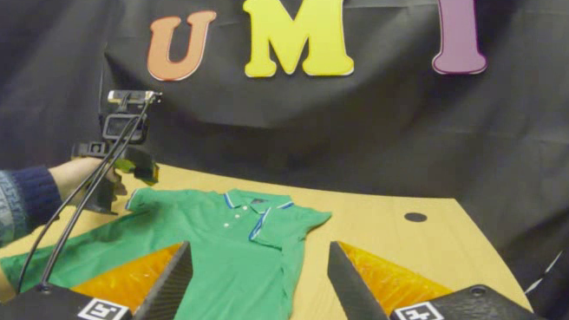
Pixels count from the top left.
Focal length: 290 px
### Any idea how far the shirt @ (226, 266) is from the spot at pixel (35, 203)? Give it in cm. Return JSON.
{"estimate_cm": 31.4}

### Say how much deeper the spot at pixel (201, 24) sits than the spot at pixel (415, 182). Give it in cm. Return JSON.
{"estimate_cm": 13.0}

### Give the depth of the spot at pixel (206, 144) relative to the camera. Give it in cm. Return JSON.
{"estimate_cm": 91.8}

### Is the spot at pixel (43, 127) or the shirt @ (226, 266) the nearer one? Return JSON.
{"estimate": "shirt @ (226, 266)"}

### Report the depth value at the spot at pixel (35, 203). Give it in cm. Return JSON.
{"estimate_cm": 26.3}

### Verify: the spot at pixel (113, 284) has smaller depth from the camera than the spot at pixel (70, 37). Return JSON.
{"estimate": true}

### In three-dimensional space, how far apart are the spot at pixel (206, 144) and the spot at pixel (415, 182)? Give it in cm. Return JSON.
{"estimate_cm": 67.8}

